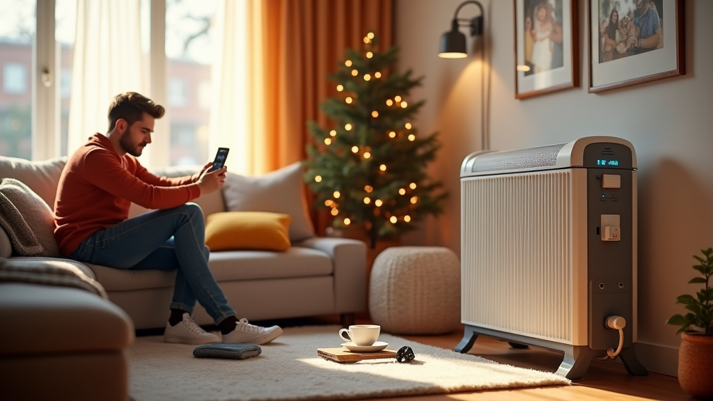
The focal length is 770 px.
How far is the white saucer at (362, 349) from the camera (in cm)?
287.7
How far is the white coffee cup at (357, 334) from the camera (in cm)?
286.3
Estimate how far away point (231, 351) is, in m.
2.922
